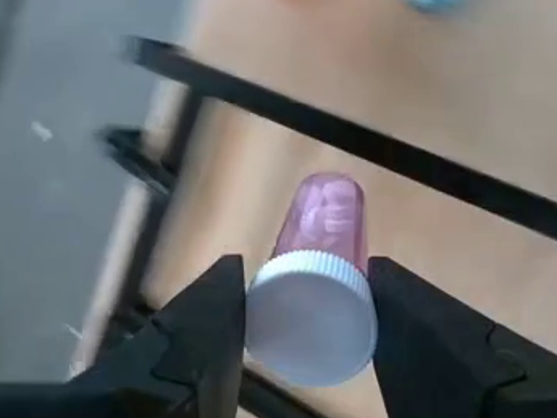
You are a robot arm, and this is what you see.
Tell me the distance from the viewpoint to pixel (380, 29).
roughly 357 millimeters
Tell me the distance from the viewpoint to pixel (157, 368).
roughly 62 millimeters
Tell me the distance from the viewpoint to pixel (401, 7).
roughly 350 millimeters
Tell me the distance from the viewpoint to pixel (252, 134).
roughly 401 millimeters
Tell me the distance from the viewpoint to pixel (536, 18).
roughly 317 millimeters
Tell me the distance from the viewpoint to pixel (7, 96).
roughly 1715 millimeters
